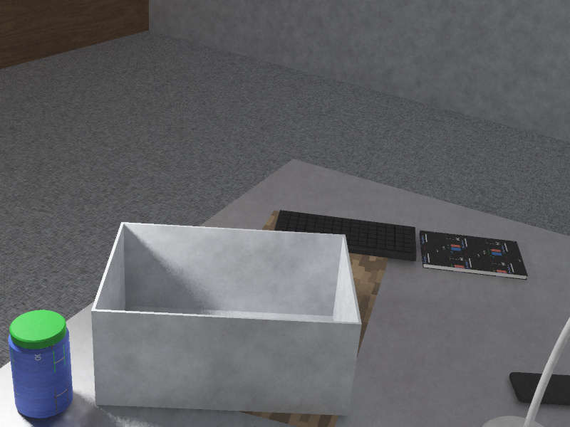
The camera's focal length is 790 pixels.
Determine the distance from the book at 472,255 to the keyboard at 356,233. [m] Tell me briefly.
0.24 m or so.
For this image, determine the depth of the book at 472,255. [m] Tell me briefly.
Close to 1.64 m.
Would you say the spot at 349,290 is behind the keyboard at 356,233, depth-wise, from the camera's view?
no
How much distance lies between the jar at 40,364 and the spot at 349,290, point to point, in m? Tell me briefly.
0.47 m or so.
So how far away from us is the jar at 40,364 in this picture, in m? Tell me briefly.
1.09 m.
